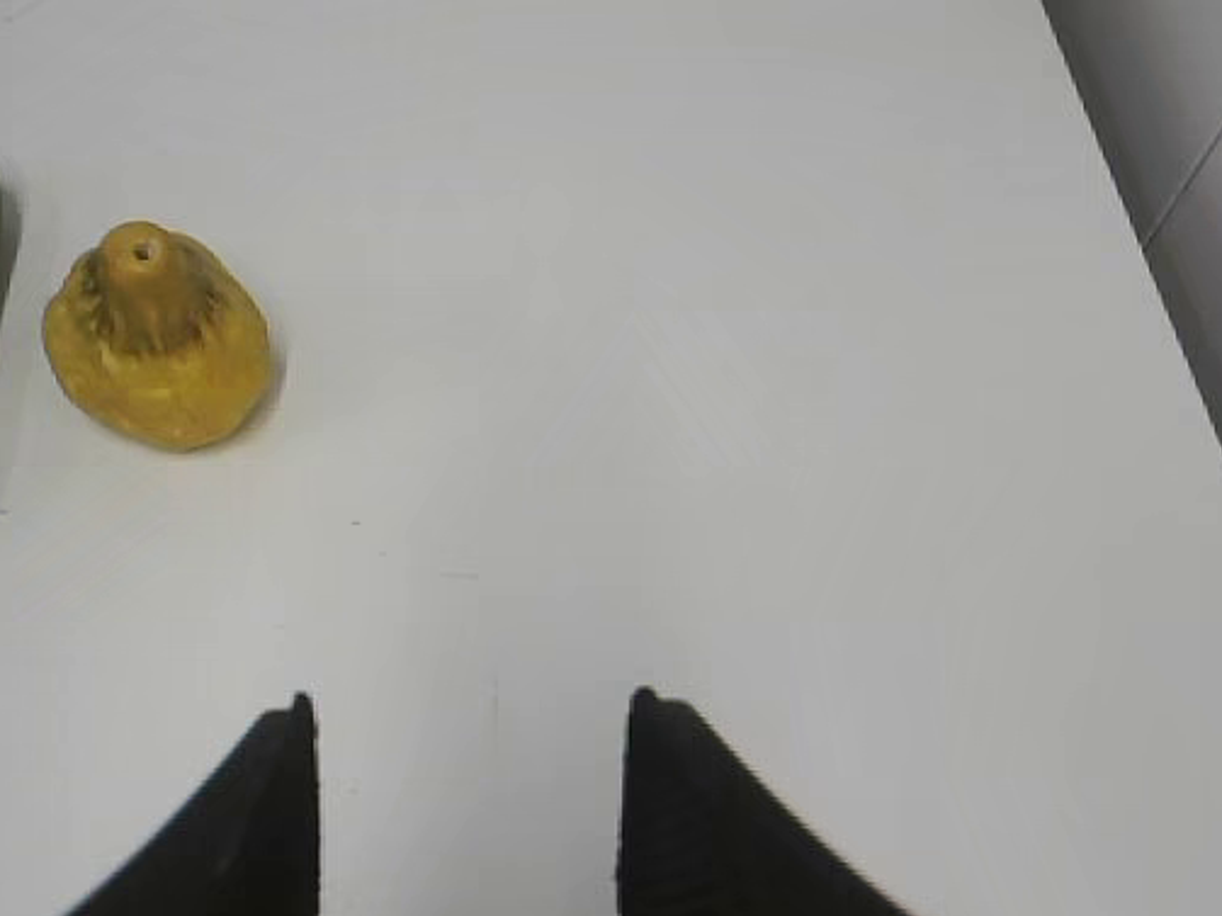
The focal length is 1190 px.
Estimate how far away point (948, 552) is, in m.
0.415
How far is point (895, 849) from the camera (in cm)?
35.6
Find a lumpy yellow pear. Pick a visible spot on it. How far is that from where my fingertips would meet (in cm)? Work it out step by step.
Where the fingertips would meet: pixel (473, 787), depth ≈ 12.1 cm
Lumpy yellow pear: pixel (151, 329), depth ≈ 36.7 cm
Ahead = object depth - fingertip depth = 36.7 - 12.1 = 24.6 cm
Right of the fingertips ≈ -10.1 cm
Down from the fingertips ≈ -8.9 cm
Distance = √(ahead² + right² + down²) = √(24.6² + (-10.1)² + (-8.9)²) = 28.0 cm
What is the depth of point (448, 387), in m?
0.442
